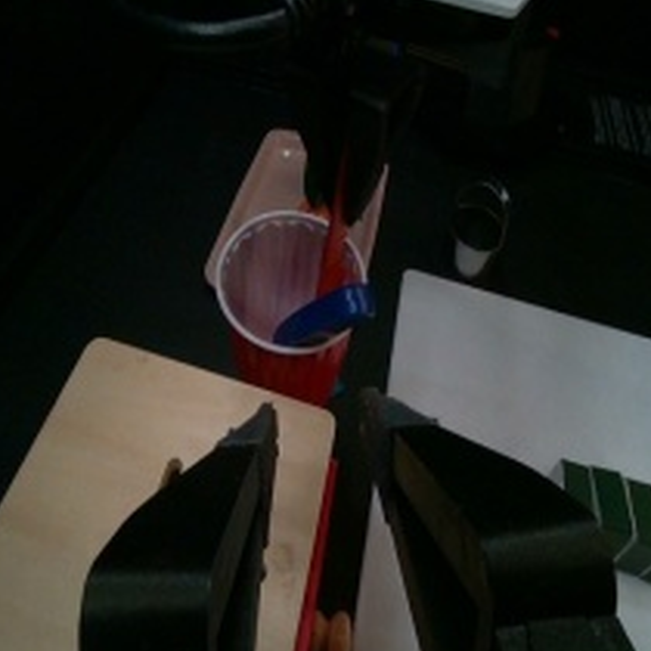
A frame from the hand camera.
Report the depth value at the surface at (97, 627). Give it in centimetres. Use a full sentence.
The distance from the camera to the surface at (97, 627) is 6.7 cm.
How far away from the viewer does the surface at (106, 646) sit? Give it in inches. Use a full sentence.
The camera is separated from the surface at (106, 646) by 2.6 in.
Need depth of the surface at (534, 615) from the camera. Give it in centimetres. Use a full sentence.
The surface at (534, 615) sits 7.1 cm from the camera.
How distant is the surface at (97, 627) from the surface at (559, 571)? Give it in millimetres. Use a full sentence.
The 3D distance between the surface at (559, 571) and the surface at (97, 627) comes to 67 mm.
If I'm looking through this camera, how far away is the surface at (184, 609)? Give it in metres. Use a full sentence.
Looking through the camera, the surface at (184, 609) is about 0.068 m away.
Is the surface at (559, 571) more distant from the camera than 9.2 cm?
no
